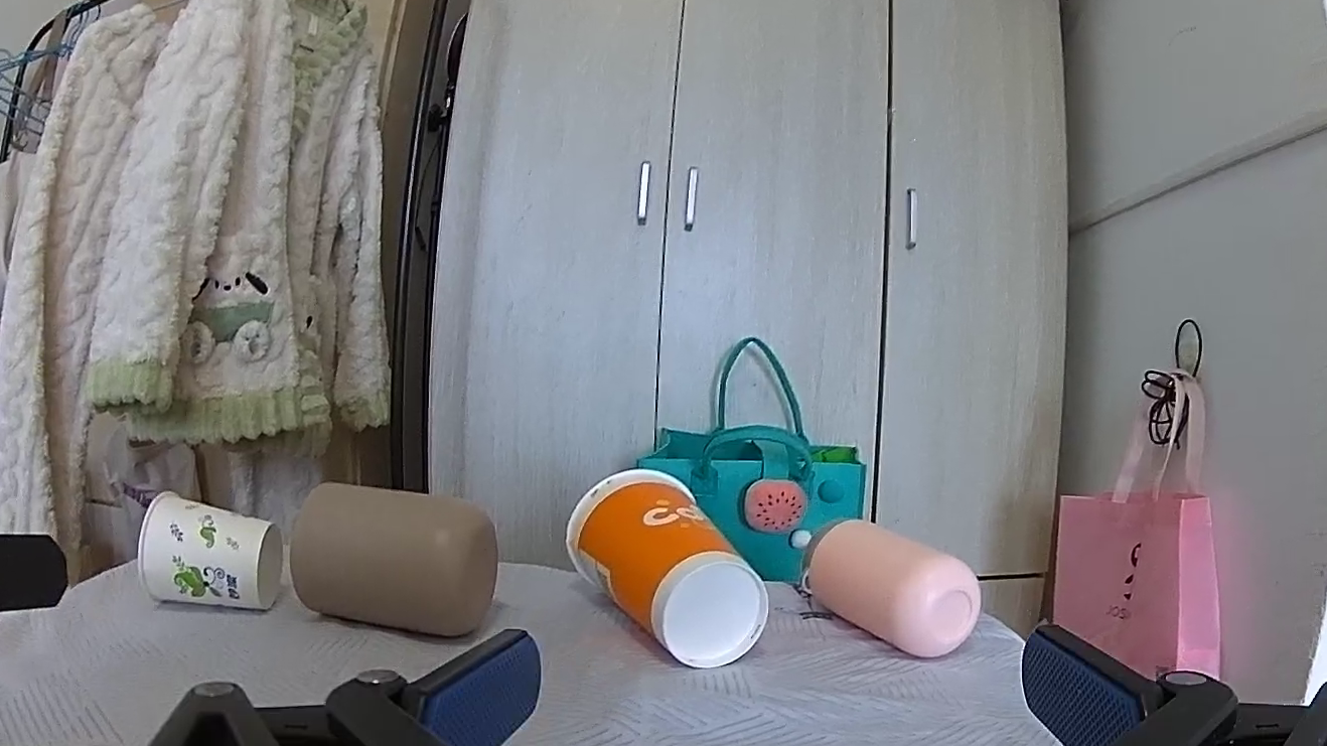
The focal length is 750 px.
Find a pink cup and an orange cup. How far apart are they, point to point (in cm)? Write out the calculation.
Pink cup: at (895, 588), depth ≈ 39.7 cm
Orange cup: at (643, 543), depth ≈ 39.3 cm
Difference in the image plane ≈ 13.6 cm
Depth difference = 39.7 - 39.3 = 0.4 cm
Distance = sqrt(difference in the image plane^2 + depth difference^2) = sqrt(13.6^2 + 0.4^2) = 13.6 cm
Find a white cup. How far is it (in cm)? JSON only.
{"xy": [195, 552], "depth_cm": 32.6}
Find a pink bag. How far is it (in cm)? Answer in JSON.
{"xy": [1135, 556], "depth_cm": 92.3}
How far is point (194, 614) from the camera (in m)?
0.332
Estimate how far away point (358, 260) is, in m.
0.937
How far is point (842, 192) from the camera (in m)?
1.130
